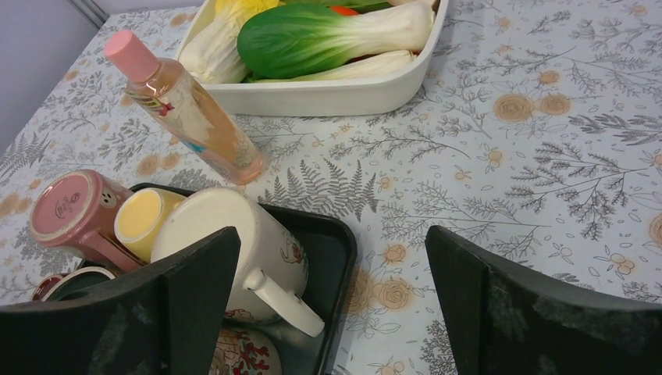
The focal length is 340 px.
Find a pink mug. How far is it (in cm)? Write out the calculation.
Position in the image: (76, 206)
Edges: (82, 257), (106, 178)
Apparent size = √((106 − 82)² + (257 − 178)²) = 83 px
Real size ≈ 8.6 cm
Depth = focal length × real size ÷ apparent size = 340 × 8.6 ÷ 83 = 35.2 cm
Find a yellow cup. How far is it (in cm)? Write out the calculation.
Position in the image: (145, 210)
Edges: (127, 247), (160, 189)
Apparent size = √((160 − 127)² + (247 − 189)²) = 67 px
Real size ≈ 6.1 cm
Depth = focal length × real size ÷ apparent size = 340 × 6.1 ÷ 67 = 31.0 cm
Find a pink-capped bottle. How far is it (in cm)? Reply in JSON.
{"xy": [166, 91], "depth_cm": 29.5}
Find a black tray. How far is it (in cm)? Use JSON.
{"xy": [325, 236], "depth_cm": 36.3}
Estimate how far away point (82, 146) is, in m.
0.572
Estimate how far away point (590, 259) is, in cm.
28.4
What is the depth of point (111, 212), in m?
0.339
